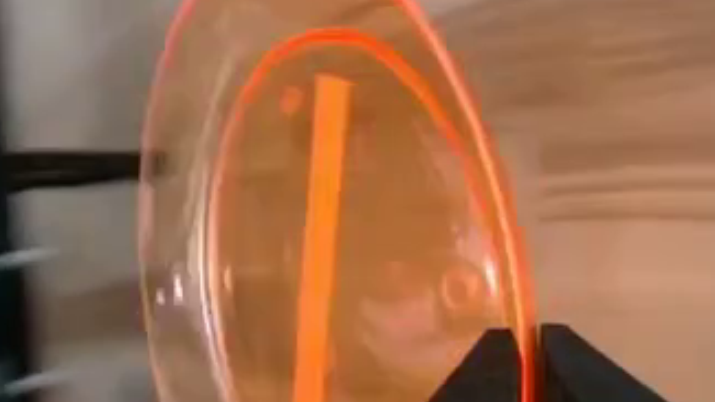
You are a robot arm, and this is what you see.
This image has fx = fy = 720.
**Looking at this photo, what's the depth of the spot at pixel (122, 383)? Say it as you would aloud.**
four hundred sixty-nine millimetres

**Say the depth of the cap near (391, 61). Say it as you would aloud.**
cap not visible

**What distance is the spot at pixel (317, 389) from the camera at? Say it as you would aloud.**
one hundred sixty millimetres

**Find an orange plate and give the pixel.**
(328, 216)

